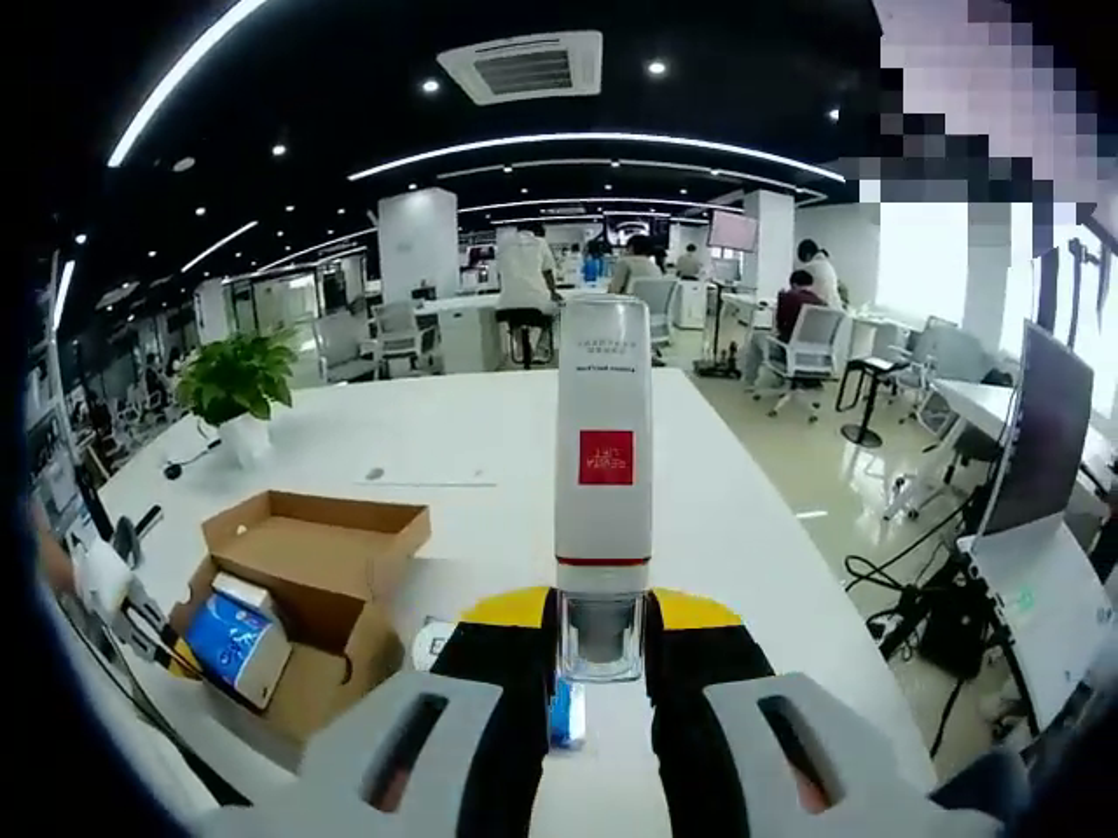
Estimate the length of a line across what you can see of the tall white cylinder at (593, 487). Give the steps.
Actual size ≈ 2.7 cm
Opposite edges: (556, 487), (650, 488)
Size in pixels = √((650 − 556)² + (488 − 487)²) = 94 px
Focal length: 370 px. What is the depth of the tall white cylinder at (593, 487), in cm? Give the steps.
Distance = focal length × actual size ÷ size in pixels = 370 × 2.7 ÷ 94 = 10.6 cm
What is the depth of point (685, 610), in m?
0.086
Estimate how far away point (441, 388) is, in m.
1.004
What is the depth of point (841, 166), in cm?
302.4
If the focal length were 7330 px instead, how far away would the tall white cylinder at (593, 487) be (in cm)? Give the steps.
Distance = focal length × actual size ÷ size in pixels = 7330 × 2.7 ÷ 94 = 210.5 cm
